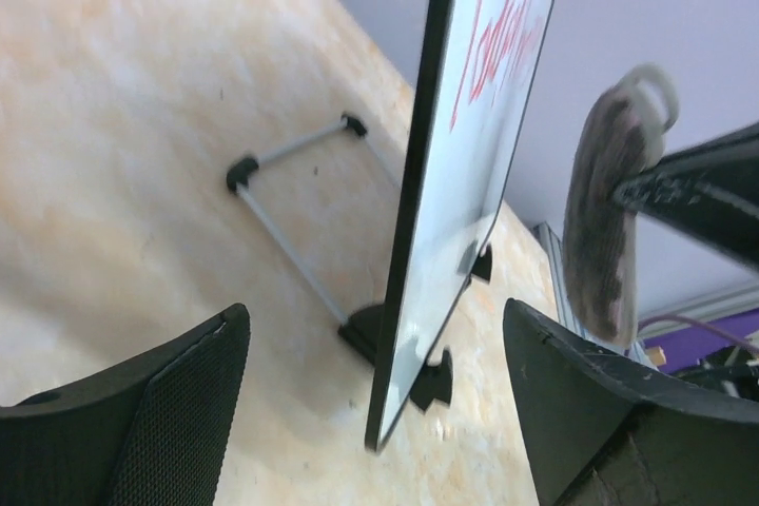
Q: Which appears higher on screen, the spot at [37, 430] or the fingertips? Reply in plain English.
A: In the picture, the fingertips appear higher than the spot at [37, 430].
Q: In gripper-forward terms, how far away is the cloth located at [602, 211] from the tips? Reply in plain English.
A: Something like 8.3 cm.
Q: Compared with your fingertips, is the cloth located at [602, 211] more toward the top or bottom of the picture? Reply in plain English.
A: The cloth located at [602, 211] is closer to the top edge than the fingertips.
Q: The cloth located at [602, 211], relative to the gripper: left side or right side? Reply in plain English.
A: Pretty sure it's right.
